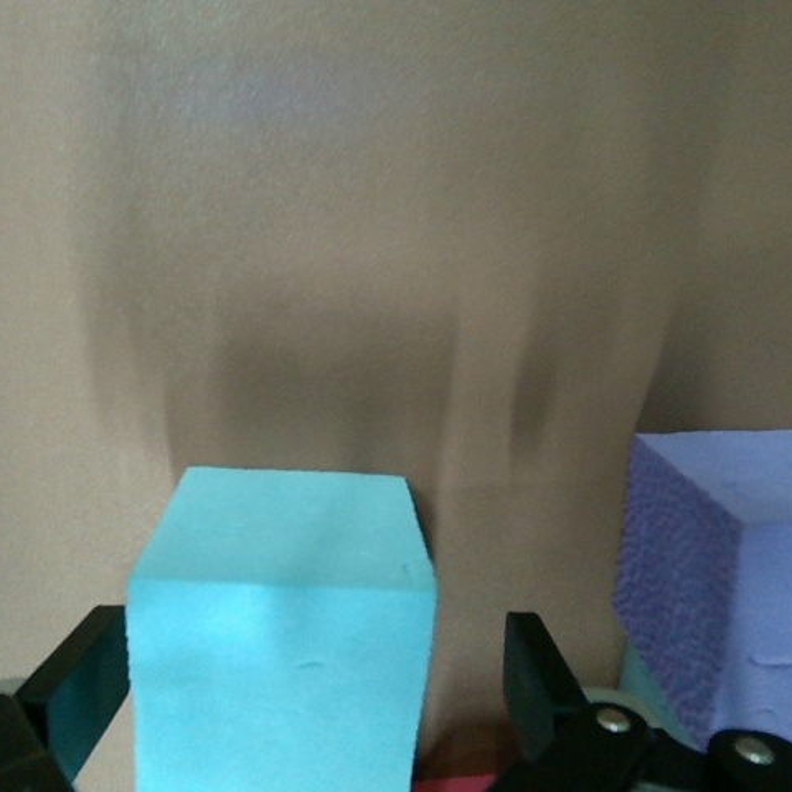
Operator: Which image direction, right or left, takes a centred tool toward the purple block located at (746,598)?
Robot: Right
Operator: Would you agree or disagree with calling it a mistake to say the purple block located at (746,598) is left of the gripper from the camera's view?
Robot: Agree
